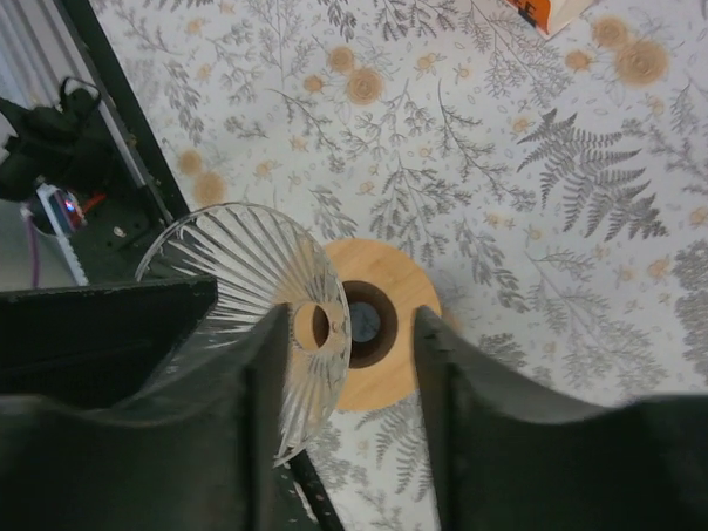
Operator: What's the range from the camera to the point at (242, 158)?
Robot: Depth: 19.8 inches.
Operator: Check whether the distance from the camera to the point at (108, 341) exceeds 20 inches.
Robot: No.
Operator: Out of the point at (599, 111) and the point at (245, 389), which one is the farther away?
Robot: That's the point at (599, 111).
Operator: What's the distance to the point at (178, 522) from the camera position?
Robot: It's 2.5 inches away.
Operator: How far away does the point at (458, 5) sit from the point where this was shot?
Robot: Looks like 18.2 inches.
Operator: Quick sanity check: the point at (319, 239) more than 8.6 inches out from the camera?
Robot: Yes.
Operator: How far are the point at (108, 341) and the point at (458, 5) from each other?
Robot: Looks like 18.2 inches.
